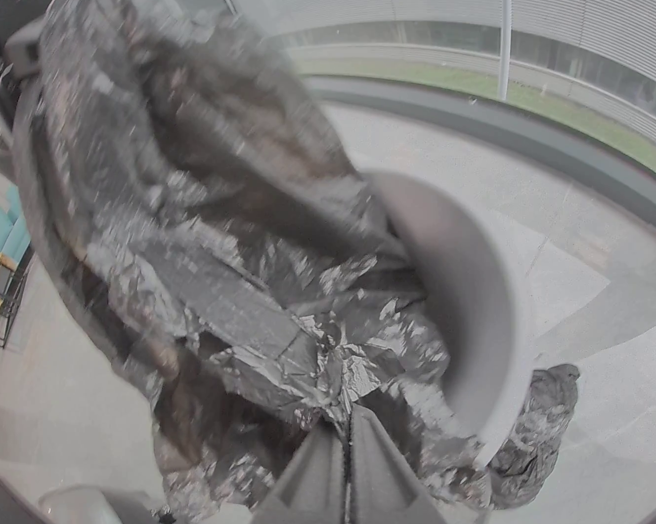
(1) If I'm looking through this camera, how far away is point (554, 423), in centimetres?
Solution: 16.6 centimetres
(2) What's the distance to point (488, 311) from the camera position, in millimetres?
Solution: 132 millimetres
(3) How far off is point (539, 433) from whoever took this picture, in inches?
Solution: 6.6 inches
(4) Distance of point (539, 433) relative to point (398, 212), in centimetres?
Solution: 25.3 centimetres
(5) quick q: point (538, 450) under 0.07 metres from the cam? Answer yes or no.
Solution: no
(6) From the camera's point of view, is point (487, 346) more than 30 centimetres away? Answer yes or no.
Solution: no
